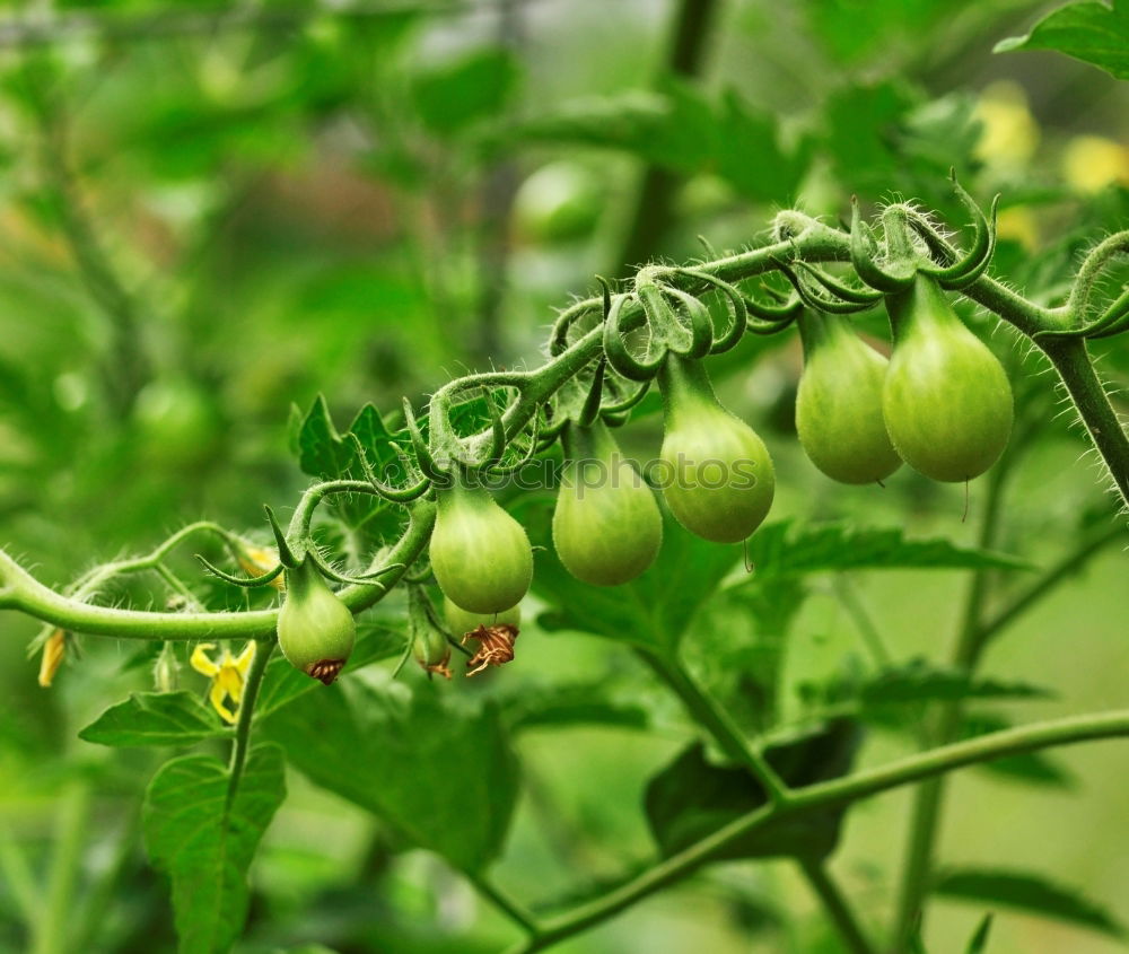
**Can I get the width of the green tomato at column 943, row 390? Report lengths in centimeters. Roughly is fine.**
2 cm.

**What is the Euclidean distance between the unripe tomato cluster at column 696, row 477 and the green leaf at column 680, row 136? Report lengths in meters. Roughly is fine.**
0.28 m.

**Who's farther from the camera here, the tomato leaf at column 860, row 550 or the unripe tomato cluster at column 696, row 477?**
The tomato leaf.

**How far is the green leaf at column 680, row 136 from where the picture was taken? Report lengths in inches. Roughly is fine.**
23 in.

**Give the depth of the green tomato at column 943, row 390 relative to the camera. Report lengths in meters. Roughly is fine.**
0.33 m.

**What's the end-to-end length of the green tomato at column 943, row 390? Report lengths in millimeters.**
35 mm.

